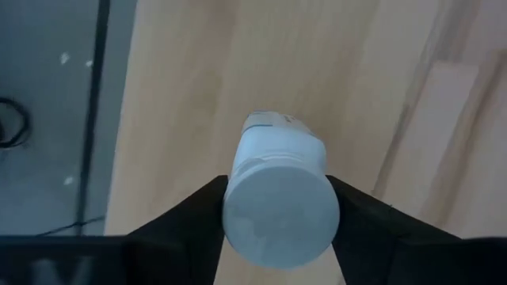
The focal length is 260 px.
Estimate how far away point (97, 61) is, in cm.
133.1
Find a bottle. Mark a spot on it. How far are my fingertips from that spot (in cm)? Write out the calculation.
Where the fingertips would meet: pixel (279, 189), depth ≈ 11.0 cm
Bottle: pixel (280, 214), depth ≈ 8.0 cm
Ahead = object depth − fingertip depth = 8.0 − 11.0 = -3.0 cm
Right of the fingertips ≈ -0.2 cm
Down from the fingertips ≈ 0.3 cm
Straight-line distance = √(ahead² + right² + down²) = √((-3.0)² + (-0.2)² + 0.3²) = 3.0 cm
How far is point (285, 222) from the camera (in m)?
0.08
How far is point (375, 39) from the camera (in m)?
0.15
